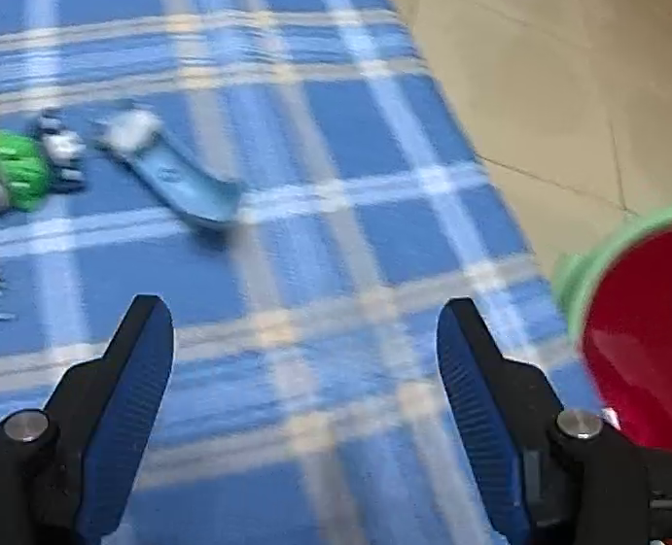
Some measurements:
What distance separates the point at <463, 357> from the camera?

Approx. 11 centimetres.

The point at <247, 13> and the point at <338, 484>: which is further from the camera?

The point at <247, 13>.

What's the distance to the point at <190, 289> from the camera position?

Approx. 19 centimetres.

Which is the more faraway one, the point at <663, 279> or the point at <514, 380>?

The point at <663, 279>.

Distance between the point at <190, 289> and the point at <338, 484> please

Approx. 8 centimetres.

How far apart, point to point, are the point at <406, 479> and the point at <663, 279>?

Approx. 28 centimetres.

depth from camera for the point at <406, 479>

Approx. 18 centimetres.

